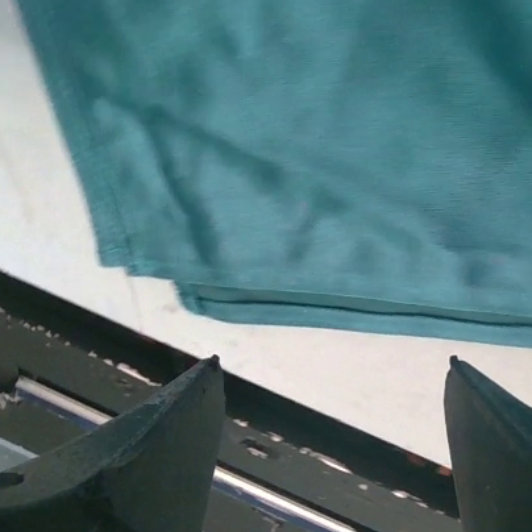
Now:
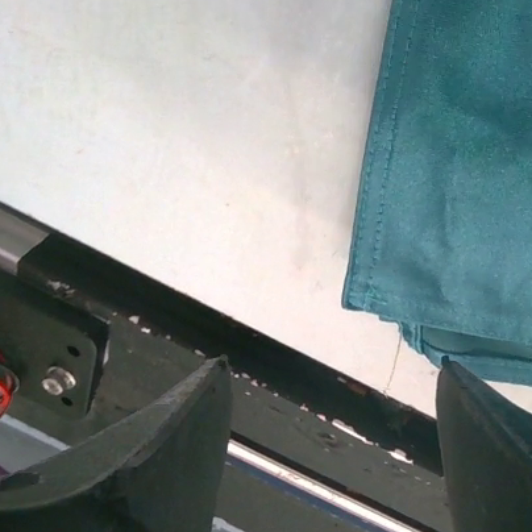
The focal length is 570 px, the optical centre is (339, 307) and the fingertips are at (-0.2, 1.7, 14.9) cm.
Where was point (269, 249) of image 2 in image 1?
[2, 206]
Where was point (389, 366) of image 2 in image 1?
[133, 305]
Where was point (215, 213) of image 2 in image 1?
out of view
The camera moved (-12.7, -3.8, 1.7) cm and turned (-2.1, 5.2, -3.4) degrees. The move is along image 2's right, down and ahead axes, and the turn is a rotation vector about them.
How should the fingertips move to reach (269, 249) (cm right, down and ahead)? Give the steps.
Match in image 1: (2, 206)
Lens distortion: small
Corrected for the turn = (2, 206) rotated by (2.1, -5.2, 3.4) degrees = (-67, 155)
Parallax in x = -67 - 269 = -336 px
Pixels from centre = -67 - 339 = -406 px
Depth = (focal length · move right - pixels from centre · move ahead) / parallax = (570 · (-12.7) - (-406) · 1.7) / (-336) = (-7239 - (-690.2)) / (-336) = -6548.8 / (-336) = 19.5 cm
Right of the camera = (x - centre x) · depth / focal length = (269 - 339) · 19.5 / 570 = -2.4 cm
Down from the camera = (y - centre y) · depth / focal length = (249 - 307) · 19.5 / 570 = -2.0 cm
Offset = (right, down, depth) - fingertips = (-2.4, -2.0, 19.5) - (-0.2, 1.7, 14.9) = (-2.2, -3.7, 4.6) cm
Between the fingers? no
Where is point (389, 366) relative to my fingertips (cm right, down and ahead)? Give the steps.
Match in image 1: (133, 305)
Lens distortion: small
Corrected for the turn = (133, 305) rotated by (2.1, -5.2, 3.4) degrees = (73, 269)
Parallax in x = 73 - 389 = -316 px
Pixels from centre = 73 - 339 = -266 px
Depth = (focal length · move right - pixels from centre · move ahead) / parallax = (570 · (-12.7) - (-266) · 1.7) / (-316) = (-7239 - (-452.2)) / (-316) = -6786.8 / (-316) = 21.5 cm
Right of the camera = (x - centre x) · depth / focal length = (389 - 339) · 21.5 / 570 = 1.9 cm
Down from the camera = (y - centre y) · depth / focal length = (366 - 307) · 21.5 / 570 = 2.2 cm
Offset = (right, down, depth) - fingertips = (1.9, 2.2, 21.5) - (-0.2, 1.7, 14.9) = (2.1, 0.5, 6.6) cm
Between the fingers? no
